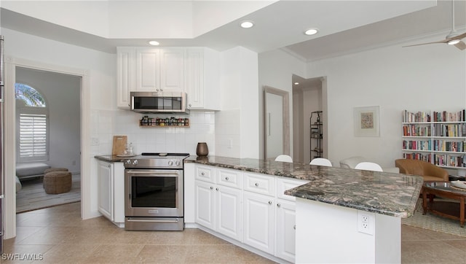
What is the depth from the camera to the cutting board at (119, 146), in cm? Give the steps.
Opposite edges: (119, 135), (119, 155)
Physical size across the view: about 29.9 cm
Apparent size = 155 - 135 = 20 px
Focal length: about 240 px
Distance = focal length * physical size / apparent size = 240 * 29.9 / 20 = 358.8 cm
